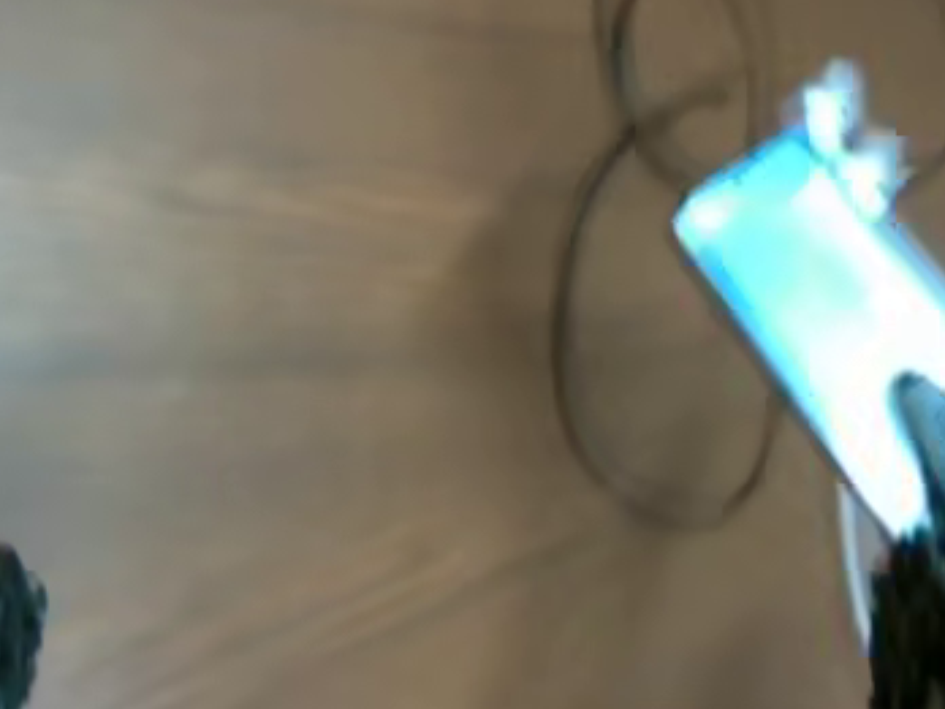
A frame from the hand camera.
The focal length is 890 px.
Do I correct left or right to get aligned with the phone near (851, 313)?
Right.
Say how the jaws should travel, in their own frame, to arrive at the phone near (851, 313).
Right 0.149 m, down 0.089 m, forward 0.228 m.
